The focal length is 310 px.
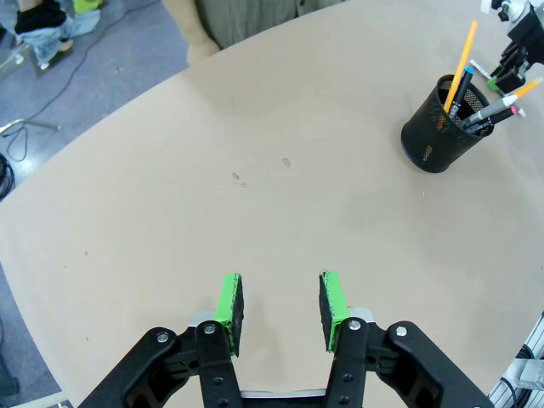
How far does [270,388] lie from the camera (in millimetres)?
276

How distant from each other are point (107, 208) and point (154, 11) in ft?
6.290

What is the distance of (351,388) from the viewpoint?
7.2 cm

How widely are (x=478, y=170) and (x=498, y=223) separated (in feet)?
0.263

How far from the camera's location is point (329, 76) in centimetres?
38.6

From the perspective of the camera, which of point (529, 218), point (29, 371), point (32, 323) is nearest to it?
point (32, 323)

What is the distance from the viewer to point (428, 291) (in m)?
0.312

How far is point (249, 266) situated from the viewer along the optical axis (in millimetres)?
310

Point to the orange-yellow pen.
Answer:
[463, 55]

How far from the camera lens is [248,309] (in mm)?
298

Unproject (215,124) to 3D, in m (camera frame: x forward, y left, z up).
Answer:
(0.355, 0.067, 0.100)

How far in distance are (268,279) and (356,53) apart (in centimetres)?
33.9

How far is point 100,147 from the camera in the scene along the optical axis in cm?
33.9

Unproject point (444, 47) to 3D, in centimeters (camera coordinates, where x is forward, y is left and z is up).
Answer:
(43.0, -30.6, 28.4)

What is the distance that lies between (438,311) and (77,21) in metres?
2.322

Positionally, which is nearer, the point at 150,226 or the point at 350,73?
the point at 150,226

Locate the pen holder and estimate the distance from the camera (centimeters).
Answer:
[441,129], 28.7 centimeters

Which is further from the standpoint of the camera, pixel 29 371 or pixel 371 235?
pixel 29 371

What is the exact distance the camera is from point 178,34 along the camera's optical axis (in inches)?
61.00
